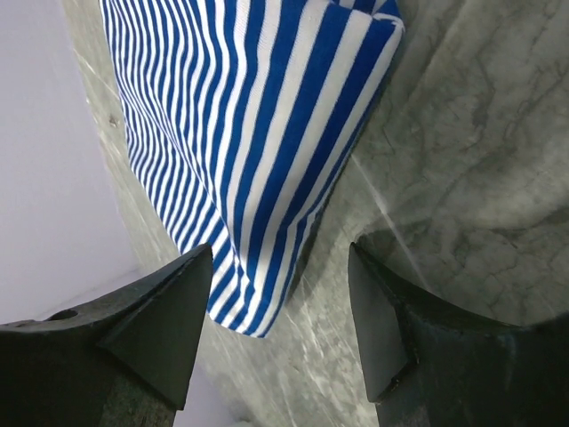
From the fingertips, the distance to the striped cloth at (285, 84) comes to 0.08 m.
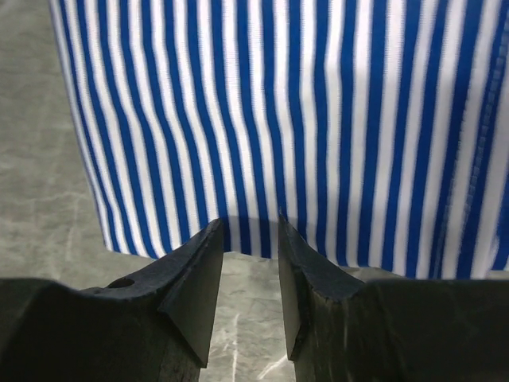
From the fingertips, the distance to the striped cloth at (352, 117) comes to 0.07 m.
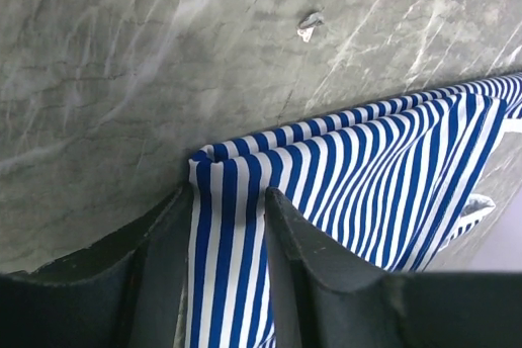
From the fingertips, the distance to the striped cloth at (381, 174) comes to 0.11 m.
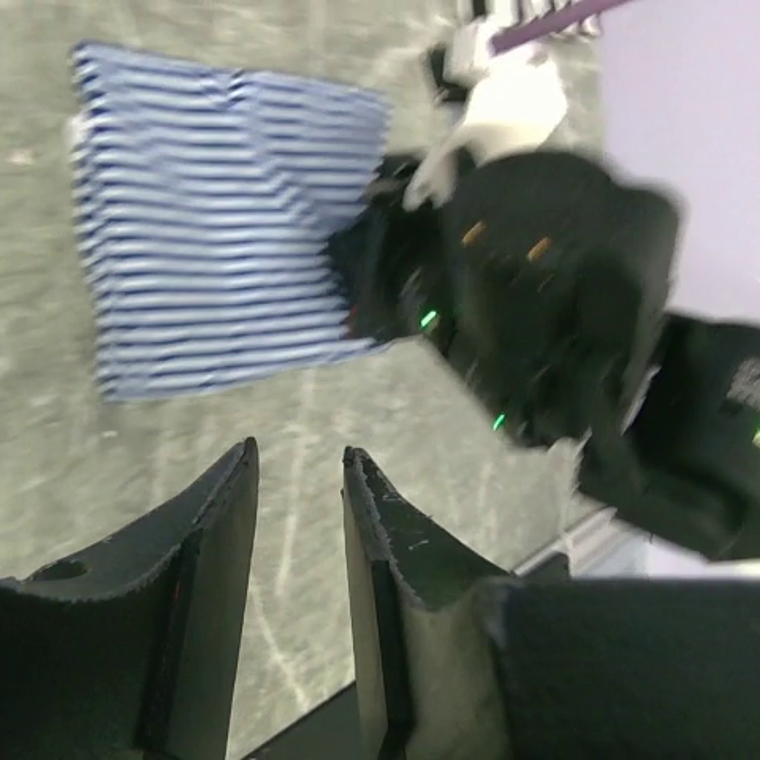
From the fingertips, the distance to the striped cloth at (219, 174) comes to 0.30 m.
